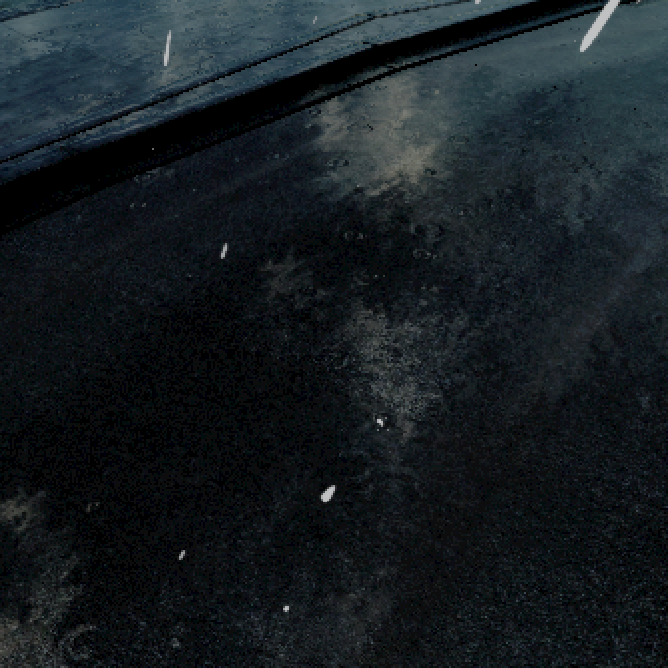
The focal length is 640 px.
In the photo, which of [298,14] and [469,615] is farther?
[298,14]

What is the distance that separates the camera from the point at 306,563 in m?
3.30

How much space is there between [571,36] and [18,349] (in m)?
10.1

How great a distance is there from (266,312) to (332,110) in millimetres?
4421

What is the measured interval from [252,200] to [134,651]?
186 inches

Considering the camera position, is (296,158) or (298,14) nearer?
(296,158)

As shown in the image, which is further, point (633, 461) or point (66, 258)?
point (66, 258)

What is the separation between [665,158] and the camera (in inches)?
298

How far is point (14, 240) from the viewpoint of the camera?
5837mm

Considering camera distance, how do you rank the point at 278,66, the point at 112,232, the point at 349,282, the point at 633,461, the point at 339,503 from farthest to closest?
the point at 278,66
the point at 112,232
the point at 349,282
the point at 633,461
the point at 339,503

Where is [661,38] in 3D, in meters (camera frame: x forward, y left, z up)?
(11.14, -4.85, 4.38)

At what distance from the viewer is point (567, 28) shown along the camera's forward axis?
11.6 m

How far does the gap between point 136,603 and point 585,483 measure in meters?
2.63

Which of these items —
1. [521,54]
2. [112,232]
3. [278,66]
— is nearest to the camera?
[112,232]

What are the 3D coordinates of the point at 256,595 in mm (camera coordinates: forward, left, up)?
(3121, 400, -1345)

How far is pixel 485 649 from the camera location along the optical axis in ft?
9.85

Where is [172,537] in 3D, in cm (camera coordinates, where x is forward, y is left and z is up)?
(336, 90, -113)

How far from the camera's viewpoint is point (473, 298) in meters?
5.35

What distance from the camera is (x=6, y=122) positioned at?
7.44 m

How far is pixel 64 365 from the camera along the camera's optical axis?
4.45 metres

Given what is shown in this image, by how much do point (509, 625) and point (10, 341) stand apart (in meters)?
3.91

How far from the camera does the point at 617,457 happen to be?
4.05m

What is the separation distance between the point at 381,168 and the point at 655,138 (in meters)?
3.14
